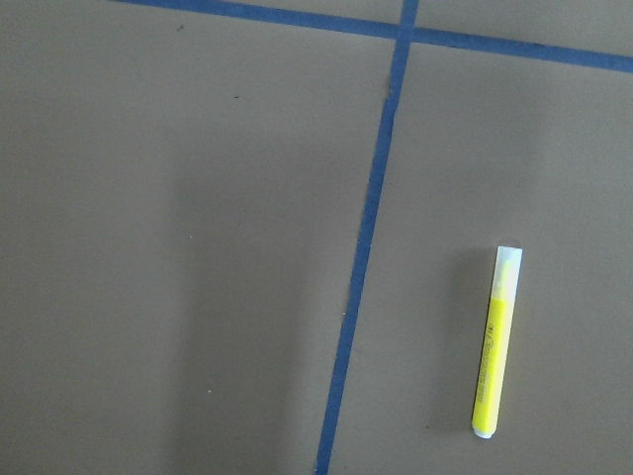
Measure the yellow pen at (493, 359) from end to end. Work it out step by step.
Physical size ≈ 13.4 cm
Edges: (482, 437), (510, 247)
Size in pixels = √((510 - 482)² + (437 - 247)²) = 192 px
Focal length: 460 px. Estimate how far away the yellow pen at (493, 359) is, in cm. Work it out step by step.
Distance = focal length · physical size / size in pixels = 460 · 13.4 / 192 = 32.1 cm
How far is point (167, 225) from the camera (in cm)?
34.0
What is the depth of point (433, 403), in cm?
32.8
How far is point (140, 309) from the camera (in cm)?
34.6
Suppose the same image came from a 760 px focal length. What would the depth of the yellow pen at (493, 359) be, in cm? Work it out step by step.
Distance = focal length · physical size / size in pixels = 760 · 13.4 / 192 = 53.0 cm
